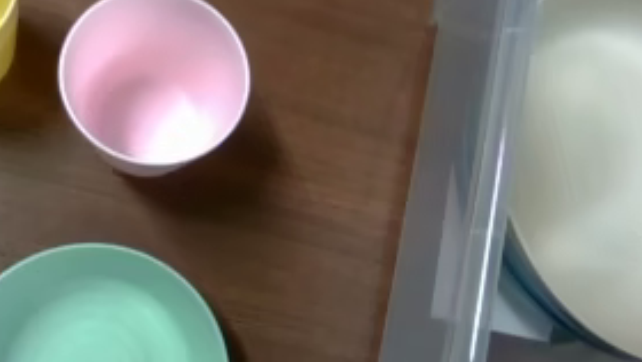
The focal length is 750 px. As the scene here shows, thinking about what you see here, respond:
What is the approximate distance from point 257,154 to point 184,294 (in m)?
0.09

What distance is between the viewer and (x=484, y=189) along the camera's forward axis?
0.28 meters

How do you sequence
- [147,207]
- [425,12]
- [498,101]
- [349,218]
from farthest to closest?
1. [425,12]
2. [349,218]
3. [147,207]
4. [498,101]

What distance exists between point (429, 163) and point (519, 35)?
11.2cm

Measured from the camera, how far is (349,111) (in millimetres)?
409

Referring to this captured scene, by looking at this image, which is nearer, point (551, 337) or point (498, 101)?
point (498, 101)

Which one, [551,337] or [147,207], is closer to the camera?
[147,207]

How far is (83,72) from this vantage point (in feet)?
1.05

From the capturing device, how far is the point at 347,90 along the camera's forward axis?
41.1cm

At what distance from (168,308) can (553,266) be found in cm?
19.9

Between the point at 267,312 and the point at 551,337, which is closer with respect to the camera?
the point at 267,312

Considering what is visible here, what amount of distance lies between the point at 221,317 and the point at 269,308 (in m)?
0.03

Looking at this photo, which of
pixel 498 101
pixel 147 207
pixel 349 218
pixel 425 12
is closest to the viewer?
pixel 498 101

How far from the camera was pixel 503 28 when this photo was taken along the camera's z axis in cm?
29.1

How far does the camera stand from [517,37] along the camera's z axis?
288mm

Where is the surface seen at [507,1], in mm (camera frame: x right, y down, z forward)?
(72, -70, 294)

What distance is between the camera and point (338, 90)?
41.0 centimetres

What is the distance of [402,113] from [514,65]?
135 millimetres

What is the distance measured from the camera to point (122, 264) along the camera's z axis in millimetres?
330

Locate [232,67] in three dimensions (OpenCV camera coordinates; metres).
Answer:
(-0.038, -0.049, 0.317)

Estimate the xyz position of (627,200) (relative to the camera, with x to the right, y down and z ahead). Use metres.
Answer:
(0.164, 0.011, 0.416)

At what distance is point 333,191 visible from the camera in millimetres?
398

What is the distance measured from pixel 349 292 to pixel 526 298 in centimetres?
9.2
